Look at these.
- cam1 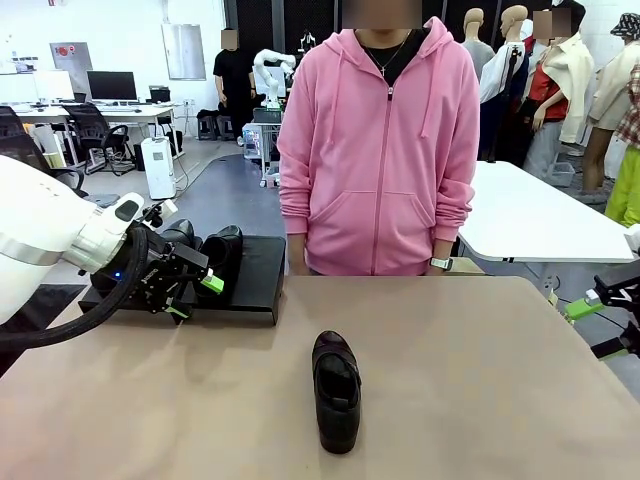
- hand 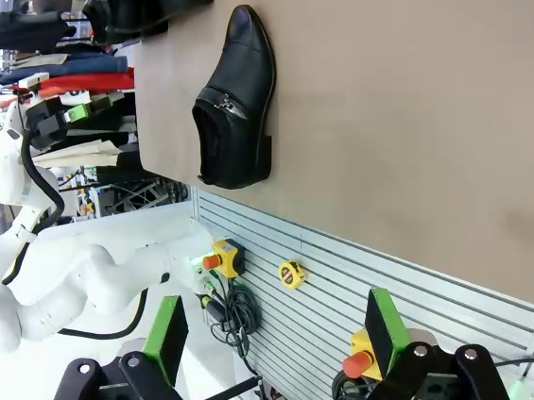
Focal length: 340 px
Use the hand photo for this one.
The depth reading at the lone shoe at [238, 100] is 0.45 metres.
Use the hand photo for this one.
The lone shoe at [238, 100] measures 0.10 metres across.
